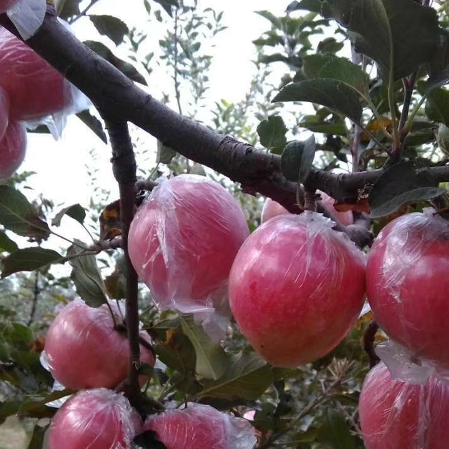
Estimate depth: the green leaf at pixel (325,96). Answer: 51 centimetres.
What's the z-distance of the tree branch at pixel (216,144) from the camera? Answer: 56 centimetres.
Between the tree branch at pixel (216,144) and the transparent plastic wrapper at pixel (441,296), how far is it? Answer: 20 centimetres.
